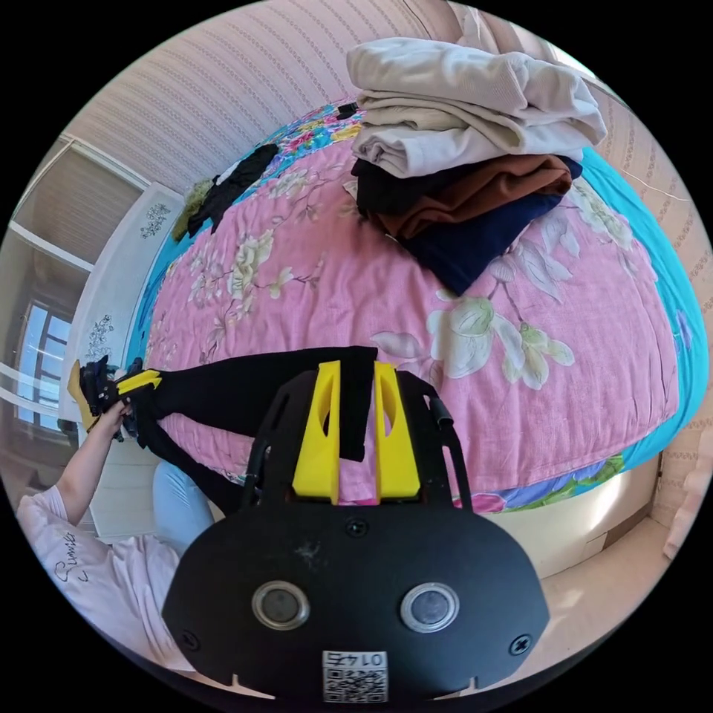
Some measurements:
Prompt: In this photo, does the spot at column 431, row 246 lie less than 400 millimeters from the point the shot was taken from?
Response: Yes

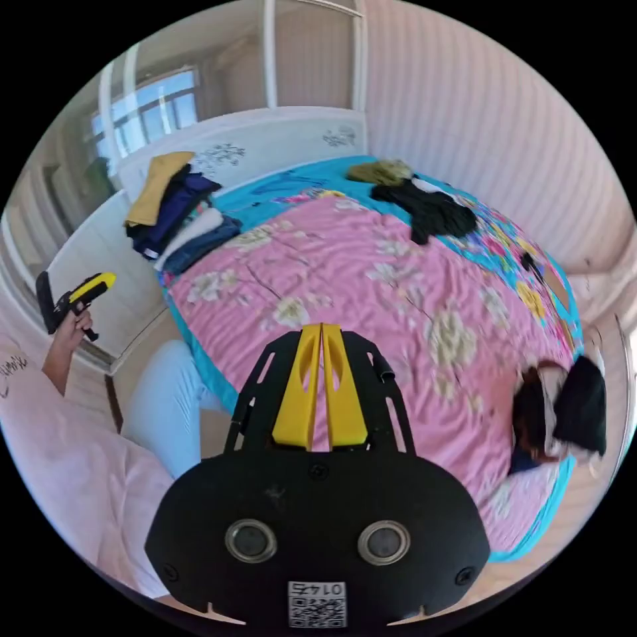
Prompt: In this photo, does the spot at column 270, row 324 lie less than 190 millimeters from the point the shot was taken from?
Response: No

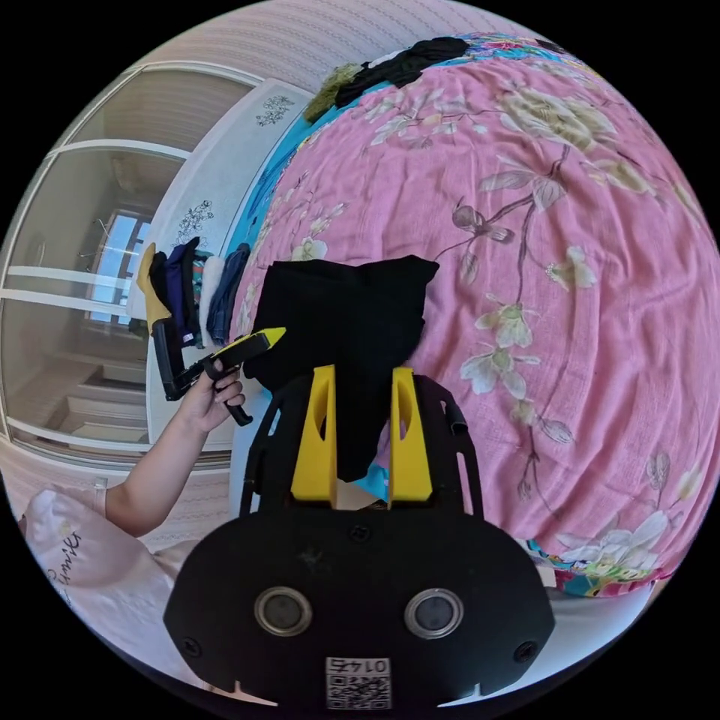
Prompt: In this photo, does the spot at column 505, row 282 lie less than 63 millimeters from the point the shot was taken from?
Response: No

